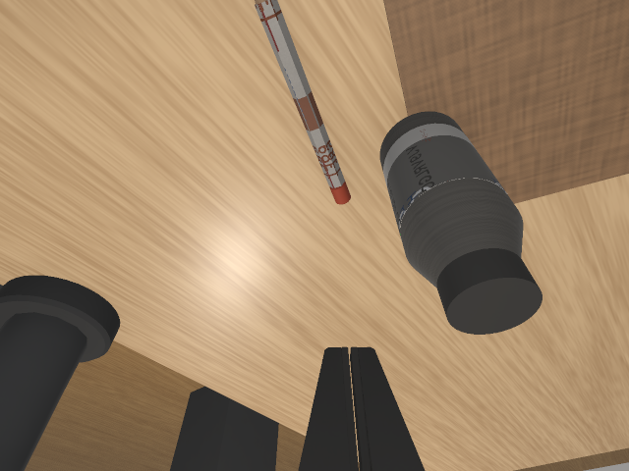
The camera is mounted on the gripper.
depth to the pencil at pixel x=302, y=95 (inches)	6.8
pixel x=371, y=301 camera depth (inches)	11.4
direct distance pixel x=496, y=193–pixel x=194, y=392 (inches)	97.4
depth at pixel x=492, y=396 (inches)	15.7
the bottle at pixel x=458, y=225 observed depth (inches)	5.0
distance from camera to pixel x=500, y=176 (inches)	8.3
